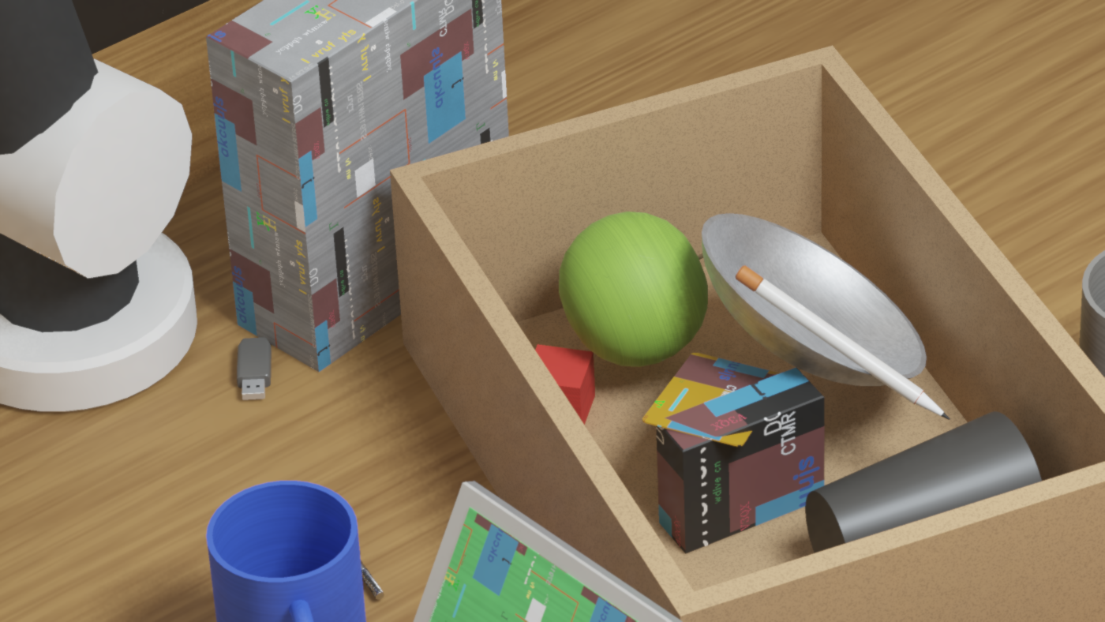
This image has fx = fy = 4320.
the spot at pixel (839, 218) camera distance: 2.39 m
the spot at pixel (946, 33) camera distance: 2.57 m
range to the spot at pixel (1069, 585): 2.11 m
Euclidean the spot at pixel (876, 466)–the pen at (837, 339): 0.07 m
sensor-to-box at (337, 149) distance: 2.28 m
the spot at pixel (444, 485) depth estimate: 2.28 m
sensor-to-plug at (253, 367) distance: 2.34 m
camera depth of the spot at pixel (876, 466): 2.17 m
